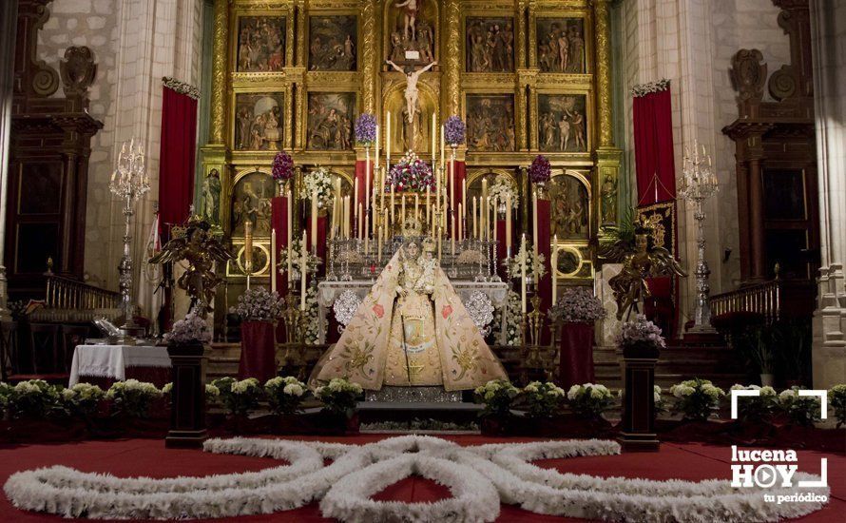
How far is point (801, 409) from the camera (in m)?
5.926
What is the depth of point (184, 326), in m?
5.324
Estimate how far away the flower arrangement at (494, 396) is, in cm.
598.4
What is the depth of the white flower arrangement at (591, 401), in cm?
605.9
